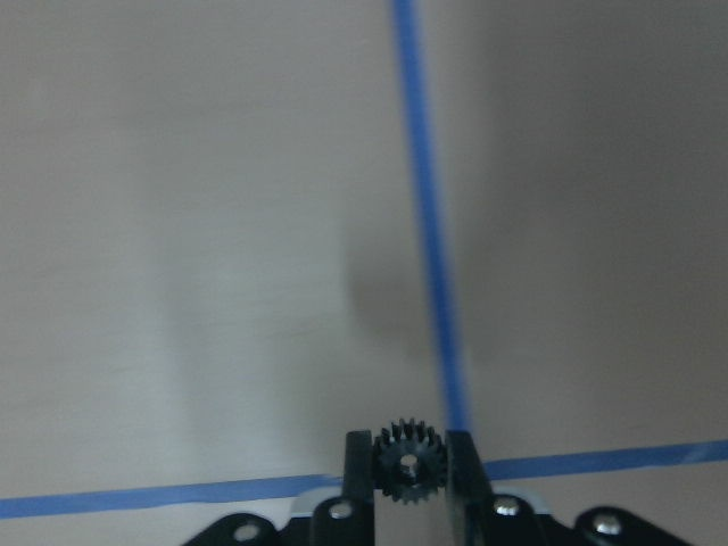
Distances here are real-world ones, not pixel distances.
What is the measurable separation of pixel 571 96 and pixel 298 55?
0.330ft

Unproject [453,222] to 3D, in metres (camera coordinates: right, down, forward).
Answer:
(0.032, -0.019, 0.201)

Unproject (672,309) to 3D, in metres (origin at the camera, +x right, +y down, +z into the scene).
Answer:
(0.120, 0.015, 0.207)

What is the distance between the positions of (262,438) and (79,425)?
2.98 inches

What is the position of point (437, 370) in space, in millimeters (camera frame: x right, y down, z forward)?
(27, 40, 212)

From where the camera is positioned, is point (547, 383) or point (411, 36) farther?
point (547, 383)

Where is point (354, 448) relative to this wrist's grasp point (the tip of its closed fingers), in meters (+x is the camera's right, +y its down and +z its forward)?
(-0.016, -0.010, -0.015)

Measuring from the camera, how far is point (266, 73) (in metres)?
0.192

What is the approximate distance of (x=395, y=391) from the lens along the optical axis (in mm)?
213

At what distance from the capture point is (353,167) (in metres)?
0.197

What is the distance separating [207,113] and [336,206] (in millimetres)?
58

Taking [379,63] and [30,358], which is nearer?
[379,63]

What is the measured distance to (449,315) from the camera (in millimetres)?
207

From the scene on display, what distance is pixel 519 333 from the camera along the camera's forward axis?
0.209m

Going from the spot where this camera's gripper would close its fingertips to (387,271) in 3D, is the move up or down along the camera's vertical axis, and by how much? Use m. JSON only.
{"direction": "up", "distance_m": 0.059}

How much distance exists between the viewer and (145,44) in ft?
0.623

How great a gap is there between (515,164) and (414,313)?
6.8 cm

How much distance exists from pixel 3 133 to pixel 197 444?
141 mm

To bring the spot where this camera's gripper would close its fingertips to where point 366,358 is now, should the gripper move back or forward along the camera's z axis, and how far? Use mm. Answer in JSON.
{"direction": "forward", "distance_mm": 51}

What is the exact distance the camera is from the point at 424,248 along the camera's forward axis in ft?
0.662

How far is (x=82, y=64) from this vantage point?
0.191 metres

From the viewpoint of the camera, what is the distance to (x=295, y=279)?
205 mm

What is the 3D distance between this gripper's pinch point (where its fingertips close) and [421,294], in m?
0.068

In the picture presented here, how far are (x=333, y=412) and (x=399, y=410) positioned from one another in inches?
1.06

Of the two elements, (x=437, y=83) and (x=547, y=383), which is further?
(x=547, y=383)
